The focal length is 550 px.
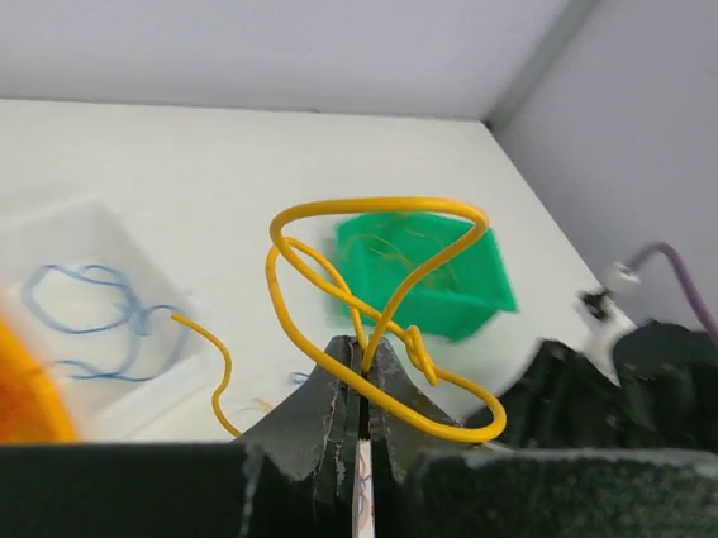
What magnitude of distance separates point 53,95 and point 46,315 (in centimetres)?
29.7

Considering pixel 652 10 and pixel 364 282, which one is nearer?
pixel 364 282

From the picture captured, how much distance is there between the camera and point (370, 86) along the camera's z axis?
820 mm

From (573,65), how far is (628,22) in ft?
0.33

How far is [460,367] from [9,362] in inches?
16.33

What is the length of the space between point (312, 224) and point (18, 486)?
2.018 feet

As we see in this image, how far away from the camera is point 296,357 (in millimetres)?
524

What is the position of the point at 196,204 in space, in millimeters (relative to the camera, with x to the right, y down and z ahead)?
(-173, -69, 593)

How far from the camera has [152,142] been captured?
2.051ft

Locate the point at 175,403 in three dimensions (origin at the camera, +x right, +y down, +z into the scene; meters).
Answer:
(-0.151, 0.111, 0.453)

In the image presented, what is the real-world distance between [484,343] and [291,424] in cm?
57.0

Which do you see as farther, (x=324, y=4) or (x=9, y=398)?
(x=324, y=4)

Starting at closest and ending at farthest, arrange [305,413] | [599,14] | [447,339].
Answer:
[305,413]
[447,339]
[599,14]

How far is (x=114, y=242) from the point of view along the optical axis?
471 millimetres

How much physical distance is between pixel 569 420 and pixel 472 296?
0.22m

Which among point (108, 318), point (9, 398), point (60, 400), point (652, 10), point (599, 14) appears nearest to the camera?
point (60, 400)

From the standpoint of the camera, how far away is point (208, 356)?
44.7cm

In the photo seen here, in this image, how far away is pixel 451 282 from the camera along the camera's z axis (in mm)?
651

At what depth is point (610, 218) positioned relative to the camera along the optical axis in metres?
0.83

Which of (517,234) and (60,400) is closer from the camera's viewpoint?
(60,400)

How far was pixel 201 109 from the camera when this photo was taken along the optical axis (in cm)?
69.4

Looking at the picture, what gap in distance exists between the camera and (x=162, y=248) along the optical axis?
1.777 feet

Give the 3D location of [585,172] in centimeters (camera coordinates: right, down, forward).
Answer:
(36.0, -15.2, 86.5)
